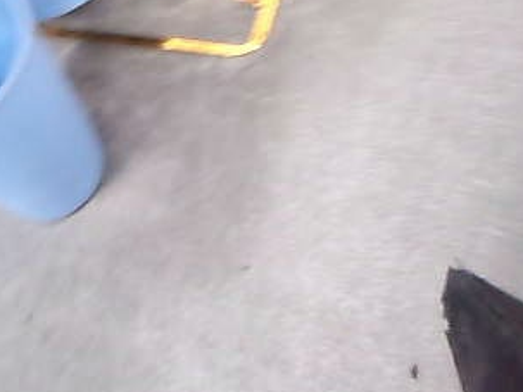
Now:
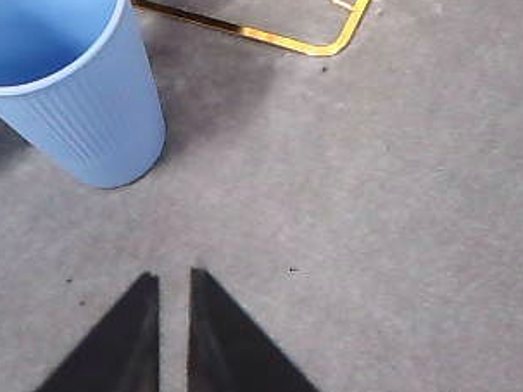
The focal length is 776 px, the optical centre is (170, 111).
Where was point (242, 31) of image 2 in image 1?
[162, 44]
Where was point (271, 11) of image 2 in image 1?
[188, 19]
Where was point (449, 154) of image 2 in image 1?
[376, 129]
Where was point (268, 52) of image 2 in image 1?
[190, 60]
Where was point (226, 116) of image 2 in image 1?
[160, 129]
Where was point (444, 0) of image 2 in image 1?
out of view
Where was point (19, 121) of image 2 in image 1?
out of view
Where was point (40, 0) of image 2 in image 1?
out of view
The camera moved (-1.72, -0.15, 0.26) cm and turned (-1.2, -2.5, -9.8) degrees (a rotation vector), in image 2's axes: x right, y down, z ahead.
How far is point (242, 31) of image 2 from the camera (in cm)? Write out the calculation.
Match in image 1: (162, 44)
Lens distortion: small
With the camera's turn undone = (162, 44) rotated by (1.2, 2.5, 9.8) degrees = (209, 30)
Shift in x = 209 - 242 = -33 px
Pixels from centre = 209 - 170 = 39 px
Depth = (focal length * move right - pixels from centre * move ahead) / shift = (776 * (-1.72) - 39 * 0.26) / (-33) = (-1334.72 - 10.14) / (-33) = -1344.86 / (-33) = 40.8 cm
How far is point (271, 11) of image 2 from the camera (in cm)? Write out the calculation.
Match in image 1: (188, 19)
Lens distortion: small
With the camera's turn undone = (188, 19) rotated by (1.2, 2.5, 9.8) degrees = (239, 10)
Shift in x = 239 - 271 = -32 px
Pixels from centre = 239 - 170 = 69 px
Depth = (focal length * move right - pixels from centre * move ahead) / shift = (776 * (-1.72) - 69 * 0.26) / (-32) = (-1334.72 - 17.94) / (-32) = -1352.66 / (-32) = 42.3 cm
